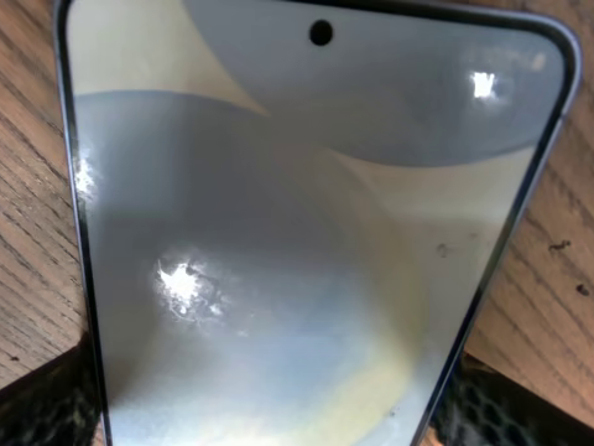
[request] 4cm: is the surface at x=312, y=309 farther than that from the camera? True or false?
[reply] true
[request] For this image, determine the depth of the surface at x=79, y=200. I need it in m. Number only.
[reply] 0.070
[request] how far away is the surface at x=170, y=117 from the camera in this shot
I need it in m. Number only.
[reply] 0.063
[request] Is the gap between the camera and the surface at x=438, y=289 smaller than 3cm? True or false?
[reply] false
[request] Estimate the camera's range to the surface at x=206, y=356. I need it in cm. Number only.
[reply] 8.6
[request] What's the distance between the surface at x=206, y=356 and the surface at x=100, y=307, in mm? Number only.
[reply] 24
